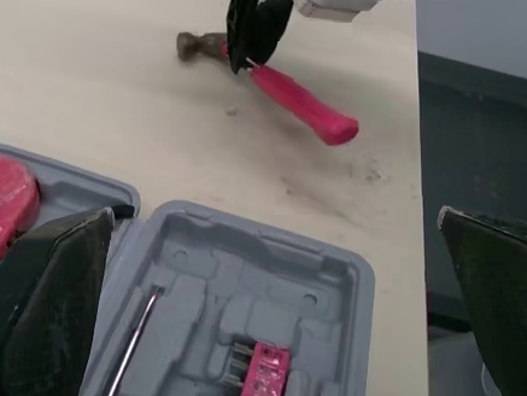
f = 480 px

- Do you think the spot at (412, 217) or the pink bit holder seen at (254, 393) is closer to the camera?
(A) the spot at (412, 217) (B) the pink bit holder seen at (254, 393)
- (B) the pink bit holder seen at (254, 393)
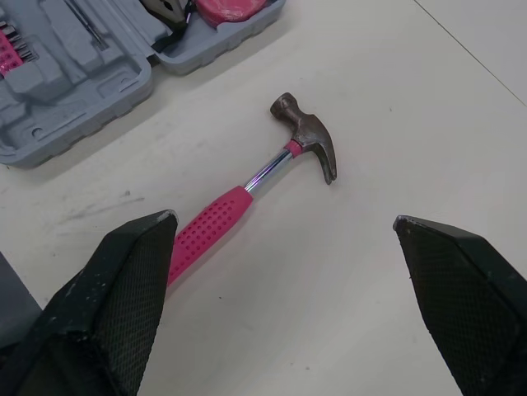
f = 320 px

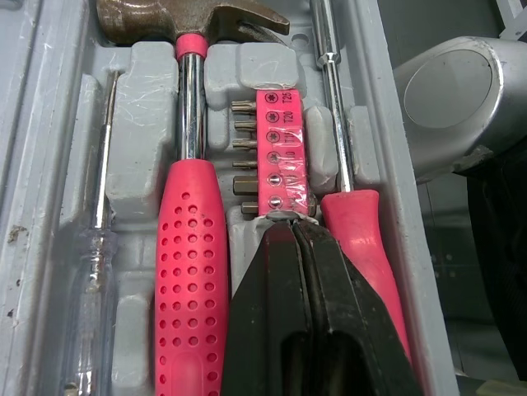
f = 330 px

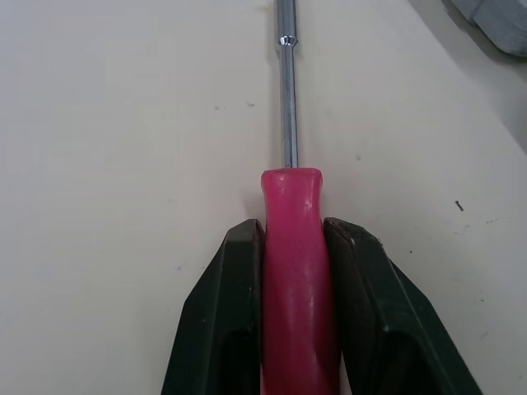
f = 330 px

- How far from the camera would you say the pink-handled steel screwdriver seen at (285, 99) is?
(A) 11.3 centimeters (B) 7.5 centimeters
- (A) 11.3 centimeters
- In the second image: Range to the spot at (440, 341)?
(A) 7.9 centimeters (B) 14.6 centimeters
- (A) 7.9 centimeters
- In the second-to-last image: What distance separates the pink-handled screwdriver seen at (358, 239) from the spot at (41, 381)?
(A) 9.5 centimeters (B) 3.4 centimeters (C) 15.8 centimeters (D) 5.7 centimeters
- (A) 9.5 centimeters
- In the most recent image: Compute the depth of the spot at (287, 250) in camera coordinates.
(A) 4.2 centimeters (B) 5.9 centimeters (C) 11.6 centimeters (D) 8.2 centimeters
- (D) 8.2 centimeters
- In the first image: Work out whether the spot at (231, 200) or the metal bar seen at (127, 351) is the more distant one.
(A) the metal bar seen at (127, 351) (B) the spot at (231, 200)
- (B) the spot at (231, 200)
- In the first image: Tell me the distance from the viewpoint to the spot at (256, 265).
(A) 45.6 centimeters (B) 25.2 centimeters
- (B) 25.2 centimeters
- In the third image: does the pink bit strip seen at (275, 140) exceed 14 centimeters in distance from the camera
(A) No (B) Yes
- (A) No
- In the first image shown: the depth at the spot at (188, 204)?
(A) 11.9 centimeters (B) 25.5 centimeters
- (B) 25.5 centimeters
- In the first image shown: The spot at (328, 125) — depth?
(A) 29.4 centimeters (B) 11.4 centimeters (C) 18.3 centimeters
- (A) 29.4 centimeters
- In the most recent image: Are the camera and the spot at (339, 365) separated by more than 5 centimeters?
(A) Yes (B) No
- (A) Yes
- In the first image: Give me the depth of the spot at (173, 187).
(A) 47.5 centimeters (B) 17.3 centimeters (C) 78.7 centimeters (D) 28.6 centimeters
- (D) 28.6 centimeters
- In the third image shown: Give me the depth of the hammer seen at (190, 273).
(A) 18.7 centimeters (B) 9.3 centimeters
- (B) 9.3 centimeters
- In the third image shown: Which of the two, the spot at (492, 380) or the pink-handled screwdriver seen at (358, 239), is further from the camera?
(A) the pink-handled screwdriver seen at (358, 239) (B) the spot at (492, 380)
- (B) the spot at (492, 380)
